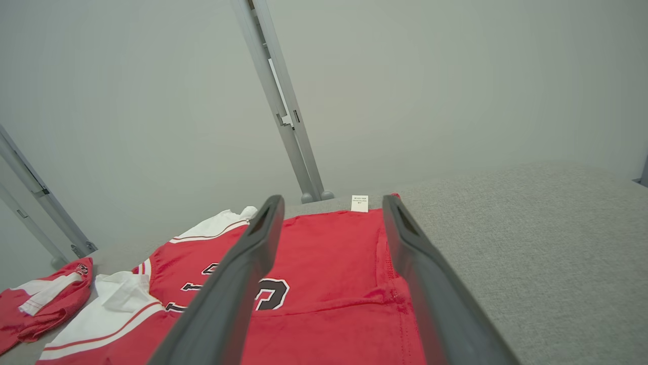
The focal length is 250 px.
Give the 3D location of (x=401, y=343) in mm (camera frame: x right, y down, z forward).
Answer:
(62, 130, 197)

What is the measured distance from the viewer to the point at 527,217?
294 mm

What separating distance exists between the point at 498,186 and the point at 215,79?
0.712m

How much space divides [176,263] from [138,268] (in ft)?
0.176

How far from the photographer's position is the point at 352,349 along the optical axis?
0.206 meters

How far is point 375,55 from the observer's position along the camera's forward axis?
24.23 inches

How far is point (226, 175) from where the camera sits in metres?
0.826

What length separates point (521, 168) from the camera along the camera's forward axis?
409mm

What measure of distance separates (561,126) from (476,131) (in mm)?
221

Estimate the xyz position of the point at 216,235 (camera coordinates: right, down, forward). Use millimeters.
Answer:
(-195, 101, 454)

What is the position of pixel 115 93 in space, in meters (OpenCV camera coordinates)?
(-0.636, -0.267, 0.740)

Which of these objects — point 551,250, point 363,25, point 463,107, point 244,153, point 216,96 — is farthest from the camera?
point 244,153

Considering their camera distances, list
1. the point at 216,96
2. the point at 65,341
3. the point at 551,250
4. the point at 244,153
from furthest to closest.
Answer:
the point at 244,153
the point at 216,96
the point at 65,341
the point at 551,250

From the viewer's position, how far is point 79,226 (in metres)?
1.006

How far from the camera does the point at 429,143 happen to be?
0.696 metres

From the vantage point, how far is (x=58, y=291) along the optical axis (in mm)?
372

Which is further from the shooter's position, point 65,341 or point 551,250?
point 65,341

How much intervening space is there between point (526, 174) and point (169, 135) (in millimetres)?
908

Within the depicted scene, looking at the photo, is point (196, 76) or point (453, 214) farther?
point (196, 76)

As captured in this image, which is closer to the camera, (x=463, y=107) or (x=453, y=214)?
(x=453, y=214)

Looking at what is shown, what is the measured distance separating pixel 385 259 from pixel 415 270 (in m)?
0.222

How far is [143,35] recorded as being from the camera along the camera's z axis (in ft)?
2.163

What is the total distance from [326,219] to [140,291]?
26.4 centimetres
